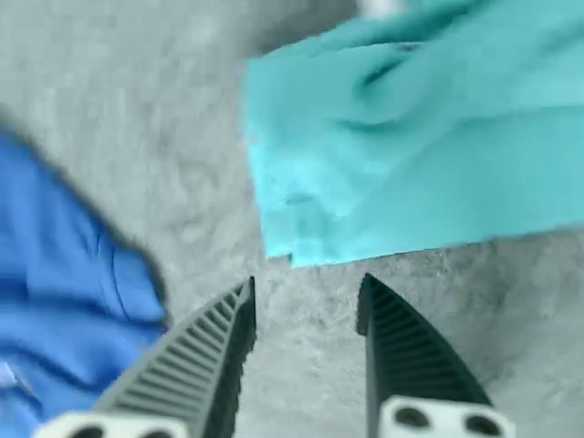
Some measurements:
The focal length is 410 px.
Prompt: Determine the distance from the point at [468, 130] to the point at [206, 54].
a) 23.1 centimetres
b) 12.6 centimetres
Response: b

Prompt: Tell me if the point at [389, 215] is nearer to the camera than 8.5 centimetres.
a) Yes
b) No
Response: b

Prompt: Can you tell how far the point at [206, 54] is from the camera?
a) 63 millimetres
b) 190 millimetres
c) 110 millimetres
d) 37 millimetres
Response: b

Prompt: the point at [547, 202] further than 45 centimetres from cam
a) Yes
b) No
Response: b

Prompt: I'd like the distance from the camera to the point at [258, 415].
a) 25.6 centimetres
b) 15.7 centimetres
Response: a

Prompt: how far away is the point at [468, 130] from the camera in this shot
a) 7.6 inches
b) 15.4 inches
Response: a

